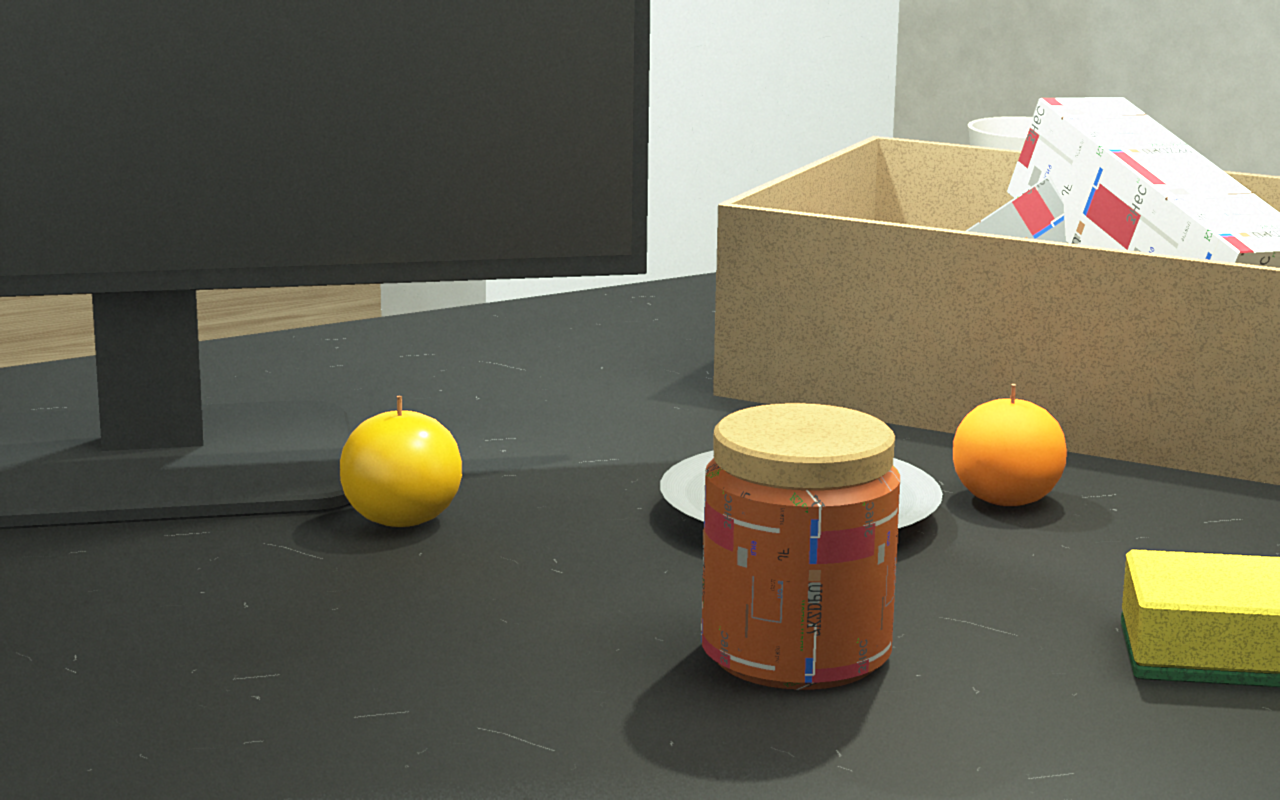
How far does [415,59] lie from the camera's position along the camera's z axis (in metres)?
1.16

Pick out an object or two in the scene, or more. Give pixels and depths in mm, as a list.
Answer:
- box (1141, 186): 1286 mm

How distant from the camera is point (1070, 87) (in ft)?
14.38

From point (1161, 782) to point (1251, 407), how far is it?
388 millimetres

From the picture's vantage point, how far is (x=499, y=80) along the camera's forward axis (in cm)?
117.6

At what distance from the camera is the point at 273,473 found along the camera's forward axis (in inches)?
46.16

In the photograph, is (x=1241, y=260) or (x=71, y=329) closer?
(x=1241, y=260)

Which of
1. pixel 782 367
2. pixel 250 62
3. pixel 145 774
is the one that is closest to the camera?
pixel 145 774

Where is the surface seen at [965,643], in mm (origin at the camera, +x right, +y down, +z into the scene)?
(148, 110, 993)

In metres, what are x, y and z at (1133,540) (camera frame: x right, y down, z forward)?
(0.253, 0.072, 1.120)

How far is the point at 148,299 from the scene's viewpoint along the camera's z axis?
1184mm

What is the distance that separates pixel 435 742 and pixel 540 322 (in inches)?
25.47

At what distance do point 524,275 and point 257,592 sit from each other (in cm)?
26.2

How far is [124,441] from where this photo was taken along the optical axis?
1.21 metres

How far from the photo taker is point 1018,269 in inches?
48.83

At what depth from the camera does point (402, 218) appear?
3.897 feet

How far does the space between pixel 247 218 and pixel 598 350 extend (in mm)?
334

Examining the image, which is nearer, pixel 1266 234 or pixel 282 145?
pixel 282 145
